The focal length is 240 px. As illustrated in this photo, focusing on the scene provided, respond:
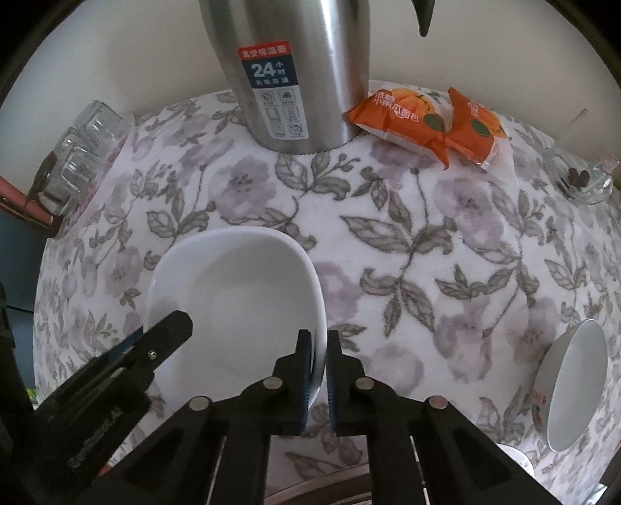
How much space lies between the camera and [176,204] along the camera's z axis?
8.26 inches

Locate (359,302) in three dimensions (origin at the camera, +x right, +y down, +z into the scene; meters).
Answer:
(0.032, 0.020, 0.168)

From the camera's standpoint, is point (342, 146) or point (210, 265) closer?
point (210, 265)

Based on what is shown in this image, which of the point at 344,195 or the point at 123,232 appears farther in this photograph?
the point at 123,232

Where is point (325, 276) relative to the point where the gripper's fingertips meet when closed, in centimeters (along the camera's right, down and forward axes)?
(0.7, -3.5, 4.6)

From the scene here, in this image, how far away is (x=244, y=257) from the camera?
14.6 centimetres

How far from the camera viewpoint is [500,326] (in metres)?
0.148

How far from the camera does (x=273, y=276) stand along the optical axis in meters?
0.153

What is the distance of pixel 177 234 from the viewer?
0.200 metres

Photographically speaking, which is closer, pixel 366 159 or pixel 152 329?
pixel 152 329

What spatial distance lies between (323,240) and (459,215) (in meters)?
0.120

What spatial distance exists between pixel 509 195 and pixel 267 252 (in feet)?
0.769

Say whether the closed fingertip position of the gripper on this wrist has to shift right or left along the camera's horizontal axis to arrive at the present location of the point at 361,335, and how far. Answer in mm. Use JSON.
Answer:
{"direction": "right", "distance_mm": 32}

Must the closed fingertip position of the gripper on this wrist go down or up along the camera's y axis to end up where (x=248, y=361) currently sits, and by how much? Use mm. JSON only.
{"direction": "down", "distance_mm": 25}

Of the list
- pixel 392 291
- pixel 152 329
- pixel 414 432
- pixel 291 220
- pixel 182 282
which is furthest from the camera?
pixel 291 220

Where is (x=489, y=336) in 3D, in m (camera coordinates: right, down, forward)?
(0.139, 0.050, 0.148)

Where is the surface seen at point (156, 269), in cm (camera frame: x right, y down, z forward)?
(-9.8, -0.3, 12.4)

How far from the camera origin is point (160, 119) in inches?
10.39

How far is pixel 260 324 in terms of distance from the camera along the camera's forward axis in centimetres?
15.9

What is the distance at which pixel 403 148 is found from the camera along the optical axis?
0.639 ft

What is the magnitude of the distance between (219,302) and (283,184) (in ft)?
0.374

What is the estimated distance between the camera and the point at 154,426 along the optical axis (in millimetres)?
158

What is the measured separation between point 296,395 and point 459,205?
19.5 cm

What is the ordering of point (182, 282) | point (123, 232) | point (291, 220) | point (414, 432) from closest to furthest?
1. point (414, 432)
2. point (182, 282)
3. point (291, 220)
4. point (123, 232)

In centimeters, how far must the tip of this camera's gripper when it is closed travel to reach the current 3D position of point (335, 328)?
3.9

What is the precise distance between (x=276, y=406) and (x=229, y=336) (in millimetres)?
99
